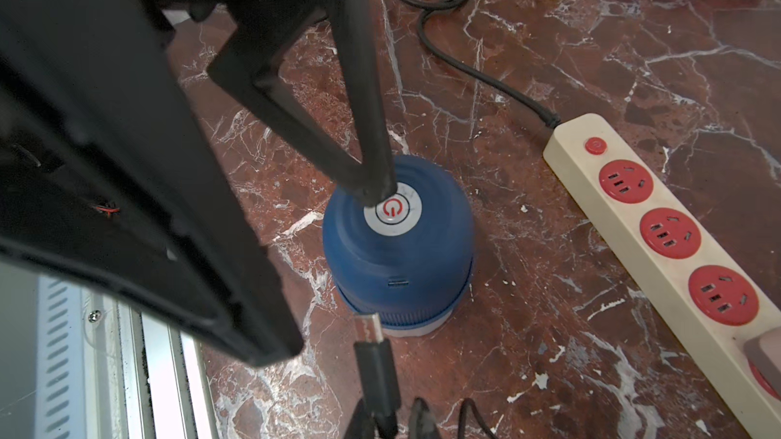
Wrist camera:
How far away is the power strip from the hand's fingertips? Answer: The distance separating the power strip from the fingertips is 9in.
